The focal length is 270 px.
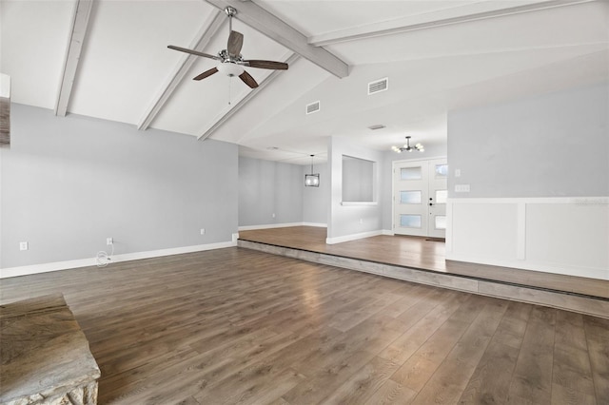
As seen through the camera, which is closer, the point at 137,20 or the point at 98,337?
the point at 98,337

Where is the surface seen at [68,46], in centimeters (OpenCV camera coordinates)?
(-301, -200, 347)

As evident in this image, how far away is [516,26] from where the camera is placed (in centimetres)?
300

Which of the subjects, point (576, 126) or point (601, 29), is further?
point (576, 126)

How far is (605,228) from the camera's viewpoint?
140 inches

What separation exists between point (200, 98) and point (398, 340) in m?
5.09

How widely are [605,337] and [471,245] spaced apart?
214 cm

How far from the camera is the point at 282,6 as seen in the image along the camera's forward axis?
126 inches

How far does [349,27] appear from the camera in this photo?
3.49 m

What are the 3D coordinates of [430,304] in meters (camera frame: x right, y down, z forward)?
(1.52, 1.23, 3.28)

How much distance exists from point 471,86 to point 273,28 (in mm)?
2764

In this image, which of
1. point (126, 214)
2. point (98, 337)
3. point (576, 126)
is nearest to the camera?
point (98, 337)

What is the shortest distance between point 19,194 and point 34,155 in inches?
27.2

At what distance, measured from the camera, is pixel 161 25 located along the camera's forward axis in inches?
136

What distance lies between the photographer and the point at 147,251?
583 centimetres

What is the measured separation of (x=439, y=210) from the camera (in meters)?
7.80

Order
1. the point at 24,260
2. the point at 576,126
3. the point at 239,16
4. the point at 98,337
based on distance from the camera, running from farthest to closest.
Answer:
the point at 24,260 → the point at 576,126 → the point at 239,16 → the point at 98,337

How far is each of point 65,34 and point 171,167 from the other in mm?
3102

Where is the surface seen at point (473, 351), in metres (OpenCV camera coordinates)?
(1.40, 1.24, 2.26)

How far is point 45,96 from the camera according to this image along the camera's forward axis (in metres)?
4.45

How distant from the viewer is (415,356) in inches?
85.4

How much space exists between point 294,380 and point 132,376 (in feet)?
3.76

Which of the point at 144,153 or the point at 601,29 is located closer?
the point at 601,29
